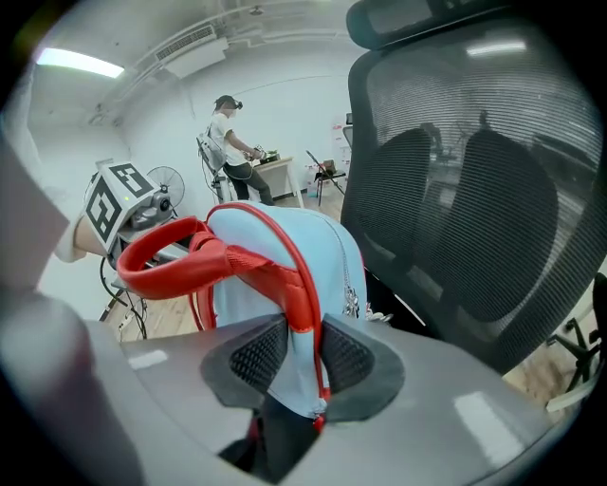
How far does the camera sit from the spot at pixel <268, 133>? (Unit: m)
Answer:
~2.06 meters
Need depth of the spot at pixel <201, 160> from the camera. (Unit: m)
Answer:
~2.05 meters
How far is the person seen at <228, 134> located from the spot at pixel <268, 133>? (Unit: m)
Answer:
~1.30 meters
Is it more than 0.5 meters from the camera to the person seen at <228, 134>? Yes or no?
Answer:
yes
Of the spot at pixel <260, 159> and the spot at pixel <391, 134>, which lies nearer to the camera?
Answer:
the spot at pixel <391, 134>
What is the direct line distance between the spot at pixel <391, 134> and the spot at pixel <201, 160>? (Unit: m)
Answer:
~3.03 meters
